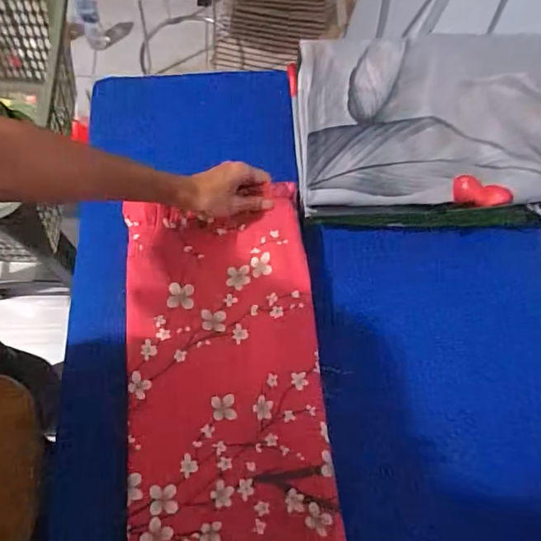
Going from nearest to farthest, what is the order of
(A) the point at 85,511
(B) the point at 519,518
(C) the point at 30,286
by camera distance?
(A) the point at 85,511 < (B) the point at 519,518 < (C) the point at 30,286

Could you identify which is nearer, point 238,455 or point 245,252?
point 238,455

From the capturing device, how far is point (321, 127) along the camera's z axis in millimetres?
606

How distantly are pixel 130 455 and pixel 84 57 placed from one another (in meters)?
1.570

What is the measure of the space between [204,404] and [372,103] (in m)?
0.444

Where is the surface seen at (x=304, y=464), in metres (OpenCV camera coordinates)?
(0.037, 0.215, 0.512)

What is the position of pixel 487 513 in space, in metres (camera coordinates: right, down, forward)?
(0.274, 0.309, 0.605)

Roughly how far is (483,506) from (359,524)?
0.160m

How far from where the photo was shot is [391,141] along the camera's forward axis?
1.999 ft

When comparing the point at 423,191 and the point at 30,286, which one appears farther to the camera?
the point at 30,286

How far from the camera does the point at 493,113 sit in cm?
63.0

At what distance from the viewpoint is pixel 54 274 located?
1.226 metres

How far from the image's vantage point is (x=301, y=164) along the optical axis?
0.596m

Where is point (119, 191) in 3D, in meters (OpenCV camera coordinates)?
(-0.154, -0.080, 0.461)

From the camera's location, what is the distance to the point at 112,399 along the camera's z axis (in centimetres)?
57.5

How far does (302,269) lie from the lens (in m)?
0.586

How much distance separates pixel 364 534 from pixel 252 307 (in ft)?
1.138

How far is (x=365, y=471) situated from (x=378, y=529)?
0.074 meters

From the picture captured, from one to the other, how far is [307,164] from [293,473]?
36.7 cm

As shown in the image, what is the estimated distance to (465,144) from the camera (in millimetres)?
620

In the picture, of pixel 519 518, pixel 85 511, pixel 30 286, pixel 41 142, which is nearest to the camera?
pixel 41 142

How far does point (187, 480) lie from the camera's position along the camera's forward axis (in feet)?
1.703

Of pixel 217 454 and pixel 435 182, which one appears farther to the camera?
pixel 435 182
